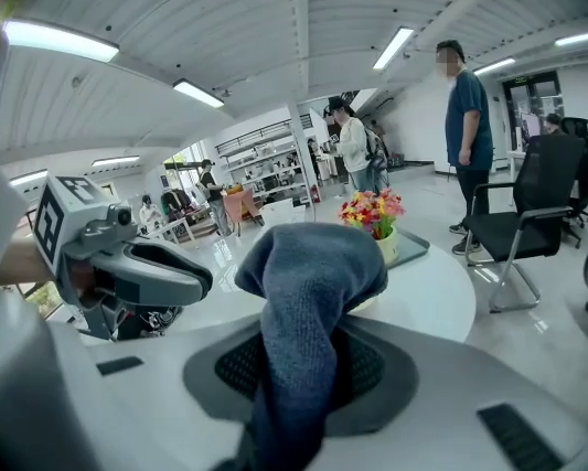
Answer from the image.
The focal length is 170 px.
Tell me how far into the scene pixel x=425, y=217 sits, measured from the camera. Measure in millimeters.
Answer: Depth: 1896 mm.
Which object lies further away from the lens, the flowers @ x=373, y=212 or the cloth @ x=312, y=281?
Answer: The flowers is the farther one.
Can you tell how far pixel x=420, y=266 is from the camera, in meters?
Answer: Roughly 0.35 m from the viewpoint.
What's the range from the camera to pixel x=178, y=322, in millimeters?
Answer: I'd estimate 1325 mm.
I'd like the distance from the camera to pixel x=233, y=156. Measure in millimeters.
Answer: The camera is 3912 mm from pixel x=233, y=156.
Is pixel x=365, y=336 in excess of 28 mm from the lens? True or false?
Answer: true
